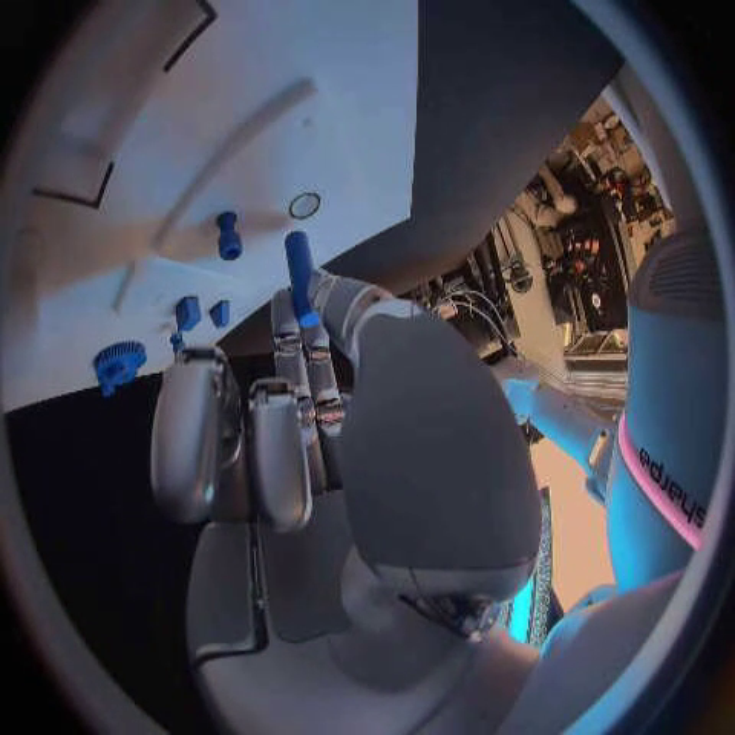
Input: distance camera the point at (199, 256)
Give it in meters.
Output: 0.106
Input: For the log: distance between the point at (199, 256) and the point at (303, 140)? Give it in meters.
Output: 0.091
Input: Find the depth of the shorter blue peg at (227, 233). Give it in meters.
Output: 0.092
